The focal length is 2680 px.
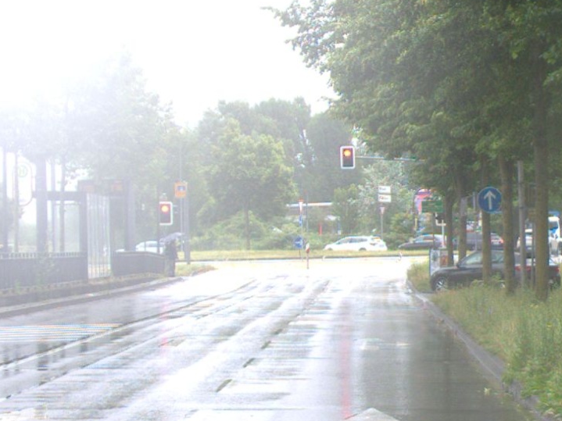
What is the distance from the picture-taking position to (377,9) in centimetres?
4668

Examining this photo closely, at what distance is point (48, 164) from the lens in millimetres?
72581

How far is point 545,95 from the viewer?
158 feet

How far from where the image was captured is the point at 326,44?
154ft

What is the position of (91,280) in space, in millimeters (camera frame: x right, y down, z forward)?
(-5068, 1884, 72108)

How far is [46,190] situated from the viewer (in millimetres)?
72560

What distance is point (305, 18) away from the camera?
4695 centimetres

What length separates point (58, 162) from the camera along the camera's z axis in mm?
72664

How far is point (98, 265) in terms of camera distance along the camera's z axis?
7524cm

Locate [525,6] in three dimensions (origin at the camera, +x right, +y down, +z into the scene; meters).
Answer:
(3.53, -2.93, 38.68)

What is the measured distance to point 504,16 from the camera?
38.7m

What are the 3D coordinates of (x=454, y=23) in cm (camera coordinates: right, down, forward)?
(251, -269, 3884)
